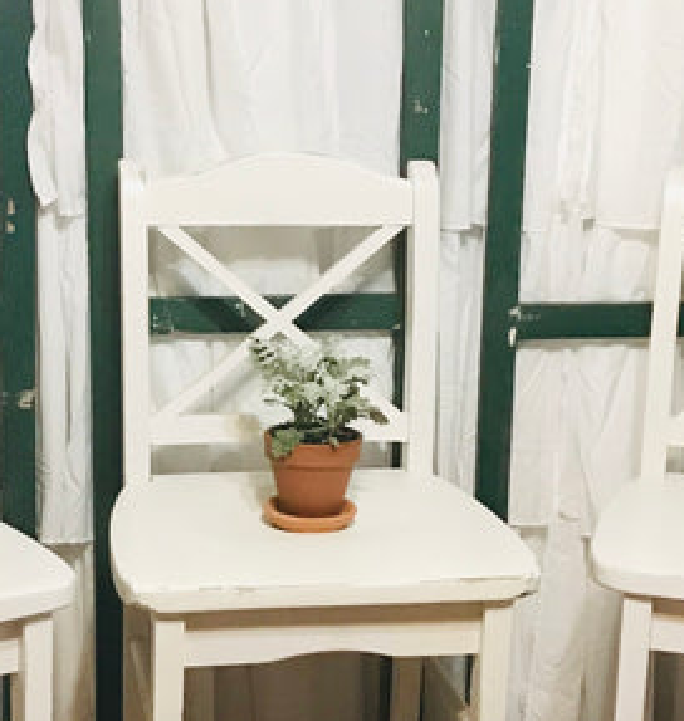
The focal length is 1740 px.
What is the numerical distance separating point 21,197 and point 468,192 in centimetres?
63

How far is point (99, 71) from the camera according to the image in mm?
2315

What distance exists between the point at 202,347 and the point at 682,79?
0.78m

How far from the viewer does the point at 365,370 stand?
2.45m

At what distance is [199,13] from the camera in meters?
2.35

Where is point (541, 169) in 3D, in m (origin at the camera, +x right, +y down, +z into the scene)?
(0.28, -0.27, 2.48)

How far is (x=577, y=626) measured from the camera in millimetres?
2621

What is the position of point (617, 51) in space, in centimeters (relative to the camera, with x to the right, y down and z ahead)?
(38, -43, 248)

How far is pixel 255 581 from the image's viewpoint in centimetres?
199

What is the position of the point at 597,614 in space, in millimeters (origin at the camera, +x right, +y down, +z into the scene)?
(386, 385, 2641)

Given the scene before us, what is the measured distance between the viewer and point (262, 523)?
218cm

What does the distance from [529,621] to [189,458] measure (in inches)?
22.5

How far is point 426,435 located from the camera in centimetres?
242

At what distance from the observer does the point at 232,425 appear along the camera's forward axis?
93.2 inches

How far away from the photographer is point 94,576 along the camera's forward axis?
98.1 inches

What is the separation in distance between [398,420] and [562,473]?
0.32m

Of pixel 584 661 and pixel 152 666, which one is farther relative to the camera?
pixel 584 661

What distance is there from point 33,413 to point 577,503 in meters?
0.81

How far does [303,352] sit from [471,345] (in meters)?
0.35
